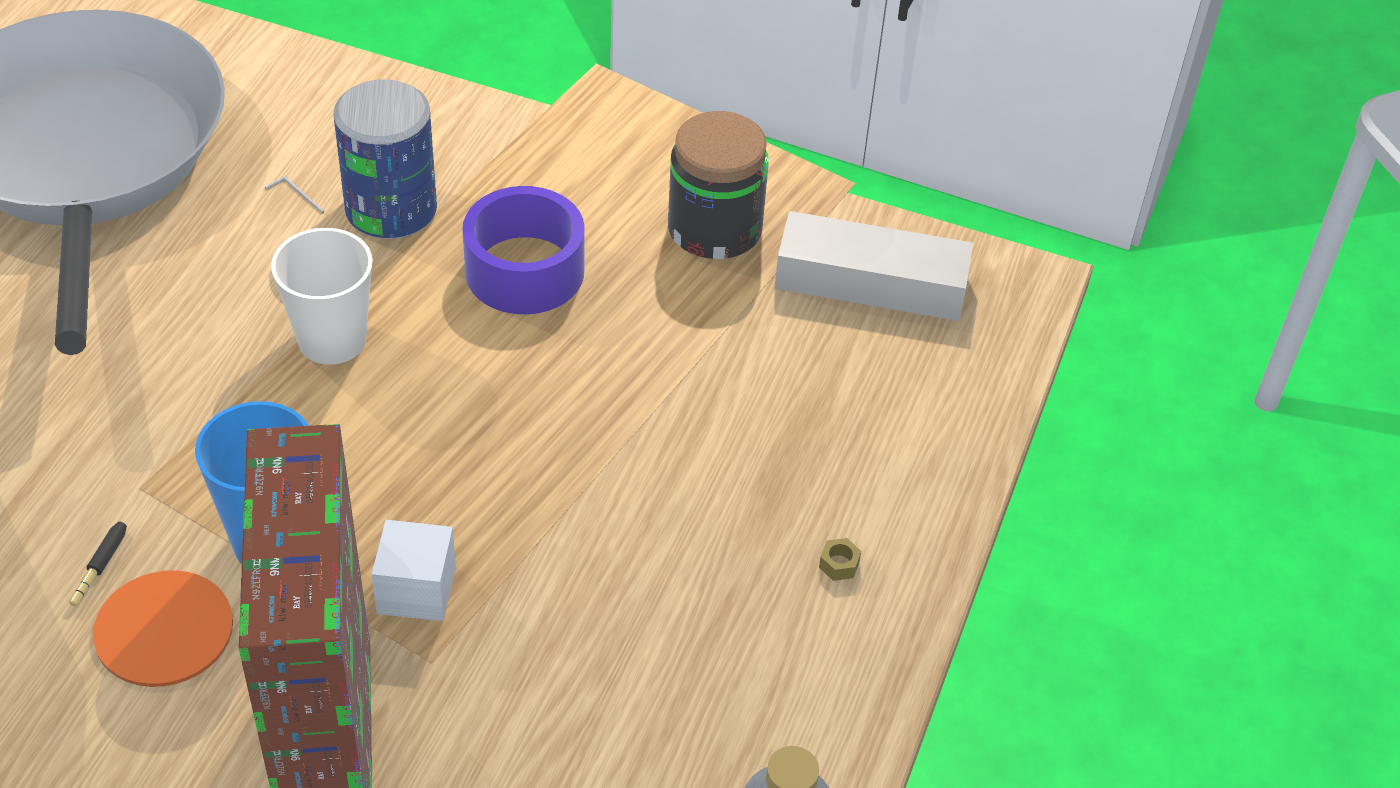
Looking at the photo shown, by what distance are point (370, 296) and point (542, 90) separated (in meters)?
1.230

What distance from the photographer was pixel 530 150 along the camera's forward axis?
170.9cm

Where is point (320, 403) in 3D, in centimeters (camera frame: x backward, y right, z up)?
(-151.8, -28.3, -0.7)

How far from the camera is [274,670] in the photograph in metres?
1.118

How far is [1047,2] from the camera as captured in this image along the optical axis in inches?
94.42

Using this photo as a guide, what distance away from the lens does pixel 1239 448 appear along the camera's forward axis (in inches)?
94.89

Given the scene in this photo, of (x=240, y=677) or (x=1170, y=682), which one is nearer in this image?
(x=240, y=677)

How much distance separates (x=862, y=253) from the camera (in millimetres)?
1594

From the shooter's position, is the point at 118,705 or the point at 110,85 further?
the point at 110,85

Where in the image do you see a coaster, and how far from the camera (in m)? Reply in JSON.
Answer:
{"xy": [163, 628], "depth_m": 1.377}

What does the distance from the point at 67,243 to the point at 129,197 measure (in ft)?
0.260

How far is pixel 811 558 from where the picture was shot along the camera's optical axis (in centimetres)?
144.5

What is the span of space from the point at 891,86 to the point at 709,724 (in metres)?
1.392

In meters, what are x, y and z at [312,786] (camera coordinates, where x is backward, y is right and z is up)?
(-1.215, -0.231, -0.234)

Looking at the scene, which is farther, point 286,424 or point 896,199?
point 896,199

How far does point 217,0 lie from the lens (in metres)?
2.867

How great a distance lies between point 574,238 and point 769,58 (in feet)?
3.658

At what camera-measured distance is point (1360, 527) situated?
2341mm
